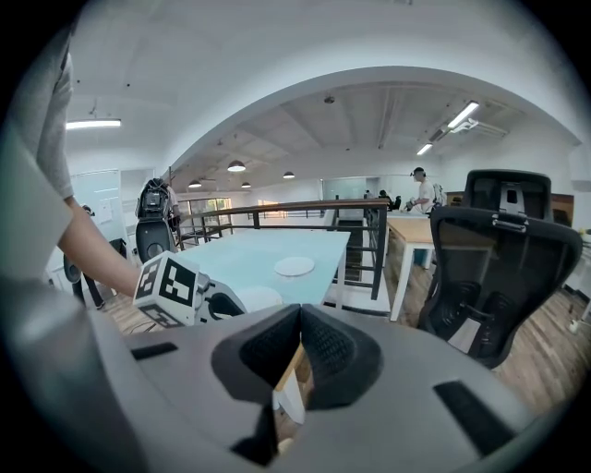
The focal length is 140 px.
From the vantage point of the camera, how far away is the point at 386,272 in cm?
185.1

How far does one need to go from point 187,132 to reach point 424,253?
4.47 metres

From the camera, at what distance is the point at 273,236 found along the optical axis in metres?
1.06

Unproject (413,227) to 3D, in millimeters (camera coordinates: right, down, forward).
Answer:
(1035, -61, 1082)

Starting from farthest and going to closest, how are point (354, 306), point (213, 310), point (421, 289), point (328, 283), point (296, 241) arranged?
point (421, 289)
point (354, 306)
point (296, 241)
point (328, 283)
point (213, 310)

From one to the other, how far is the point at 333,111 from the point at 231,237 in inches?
172.86

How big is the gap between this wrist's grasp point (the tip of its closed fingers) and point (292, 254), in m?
0.55

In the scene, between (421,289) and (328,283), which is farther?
(421,289)

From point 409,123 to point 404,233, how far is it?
4630 millimetres

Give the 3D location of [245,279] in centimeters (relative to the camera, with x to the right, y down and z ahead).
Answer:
(-19.6, 15.8, 45.2)

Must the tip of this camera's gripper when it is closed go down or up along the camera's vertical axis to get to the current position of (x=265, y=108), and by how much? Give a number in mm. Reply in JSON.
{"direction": "up", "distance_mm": 1485}

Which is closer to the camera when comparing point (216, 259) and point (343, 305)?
point (216, 259)

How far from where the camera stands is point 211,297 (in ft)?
0.66

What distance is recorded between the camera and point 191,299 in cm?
14.7

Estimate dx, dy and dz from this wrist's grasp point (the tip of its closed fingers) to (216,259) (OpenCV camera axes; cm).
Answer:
(-42.6, 7.4, 53.2)

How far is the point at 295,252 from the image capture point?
0.68 m

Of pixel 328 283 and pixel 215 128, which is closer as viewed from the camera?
pixel 328 283

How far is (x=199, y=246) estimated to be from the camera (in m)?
0.87

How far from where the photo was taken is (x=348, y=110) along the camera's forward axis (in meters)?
3.04

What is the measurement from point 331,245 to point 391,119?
4.63 m

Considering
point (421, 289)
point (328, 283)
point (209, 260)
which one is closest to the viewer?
point (328, 283)

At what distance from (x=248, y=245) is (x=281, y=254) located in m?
0.29

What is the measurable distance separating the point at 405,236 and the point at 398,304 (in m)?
0.56

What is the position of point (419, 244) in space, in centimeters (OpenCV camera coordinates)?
(79.7, 6.8, 76.9)

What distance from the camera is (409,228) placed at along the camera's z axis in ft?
3.46

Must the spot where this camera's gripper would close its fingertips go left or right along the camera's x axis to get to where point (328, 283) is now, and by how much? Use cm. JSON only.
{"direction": "right", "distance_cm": 8.9}

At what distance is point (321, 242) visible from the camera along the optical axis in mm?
807
